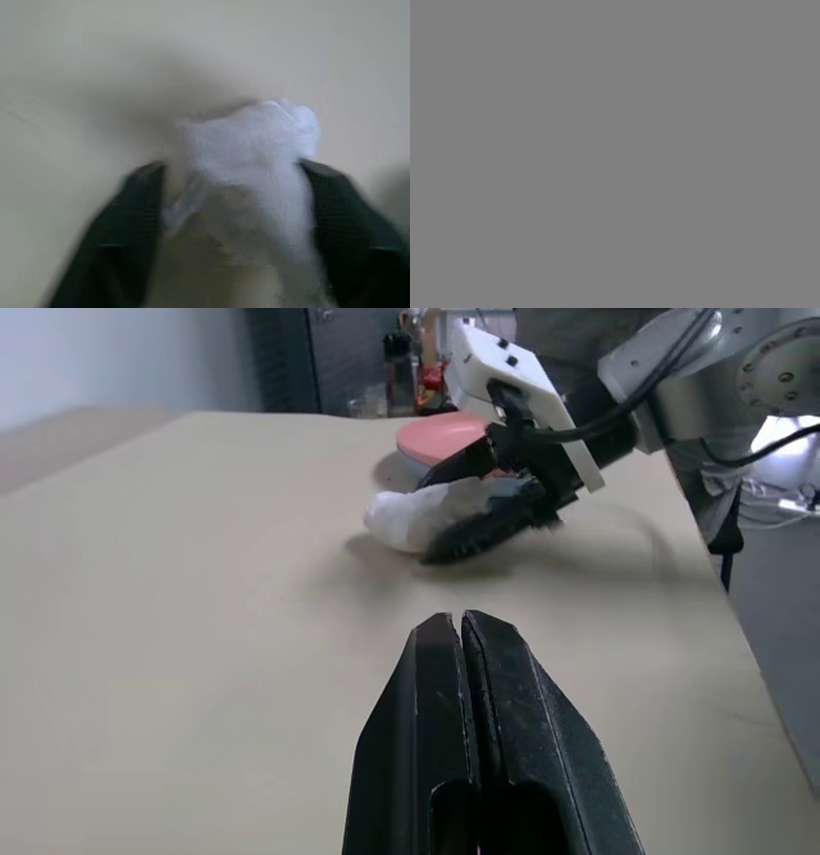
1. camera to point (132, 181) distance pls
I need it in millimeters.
79
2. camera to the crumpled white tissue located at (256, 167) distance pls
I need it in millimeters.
84
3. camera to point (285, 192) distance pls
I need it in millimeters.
80
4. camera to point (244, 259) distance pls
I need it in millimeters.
86
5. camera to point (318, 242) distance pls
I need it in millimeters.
75
